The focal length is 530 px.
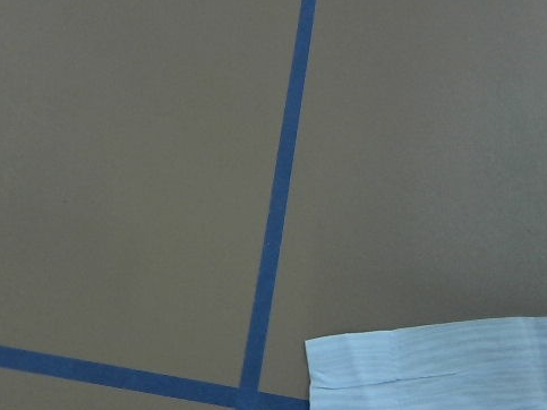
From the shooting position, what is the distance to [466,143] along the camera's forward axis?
1.125 feet

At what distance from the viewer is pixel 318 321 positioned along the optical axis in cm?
28.2

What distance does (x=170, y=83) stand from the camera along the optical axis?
318 millimetres

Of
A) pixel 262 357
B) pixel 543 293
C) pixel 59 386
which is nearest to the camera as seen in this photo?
pixel 59 386

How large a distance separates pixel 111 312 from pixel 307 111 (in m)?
0.166

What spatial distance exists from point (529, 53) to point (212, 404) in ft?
1.049

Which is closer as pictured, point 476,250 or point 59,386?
point 59,386

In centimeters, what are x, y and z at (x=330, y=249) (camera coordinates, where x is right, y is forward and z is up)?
(3.2, 29.9, -2.5)

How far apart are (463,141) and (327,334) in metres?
0.157

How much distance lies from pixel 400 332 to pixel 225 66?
0.189 m

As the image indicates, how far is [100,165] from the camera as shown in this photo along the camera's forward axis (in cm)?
29.0

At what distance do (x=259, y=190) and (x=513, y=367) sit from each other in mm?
170

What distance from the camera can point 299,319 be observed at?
280mm

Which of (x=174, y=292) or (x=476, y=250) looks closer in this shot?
(x=174, y=292)

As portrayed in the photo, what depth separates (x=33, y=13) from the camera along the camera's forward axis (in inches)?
12.50

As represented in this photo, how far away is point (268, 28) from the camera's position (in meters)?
0.346

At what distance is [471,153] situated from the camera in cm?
34.1

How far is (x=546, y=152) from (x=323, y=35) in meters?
0.165

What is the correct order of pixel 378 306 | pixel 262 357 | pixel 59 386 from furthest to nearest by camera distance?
pixel 378 306
pixel 262 357
pixel 59 386

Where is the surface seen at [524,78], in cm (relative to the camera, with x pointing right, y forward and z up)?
(17.3, 37.2, 8.7)

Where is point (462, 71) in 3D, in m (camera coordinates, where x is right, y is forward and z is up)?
(0.128, 0.364, 0.090)

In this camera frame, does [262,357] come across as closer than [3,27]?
Yes

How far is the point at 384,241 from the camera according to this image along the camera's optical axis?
0.307 metres
